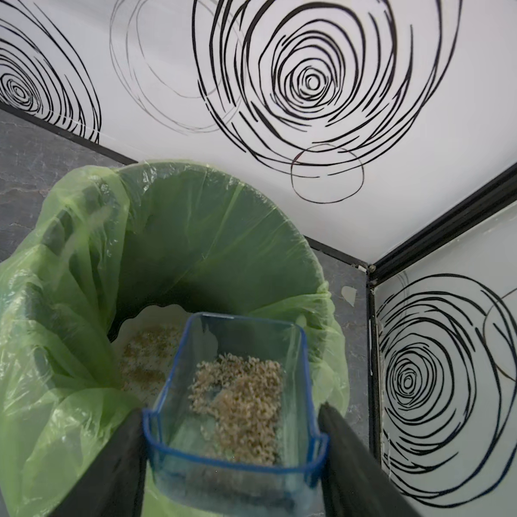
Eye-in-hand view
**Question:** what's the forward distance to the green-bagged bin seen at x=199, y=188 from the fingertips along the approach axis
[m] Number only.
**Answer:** 0.183

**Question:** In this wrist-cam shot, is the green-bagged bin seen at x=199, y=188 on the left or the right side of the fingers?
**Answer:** left

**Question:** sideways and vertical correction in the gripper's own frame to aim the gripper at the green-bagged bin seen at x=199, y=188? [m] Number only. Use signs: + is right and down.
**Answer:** -0.031, -0.027

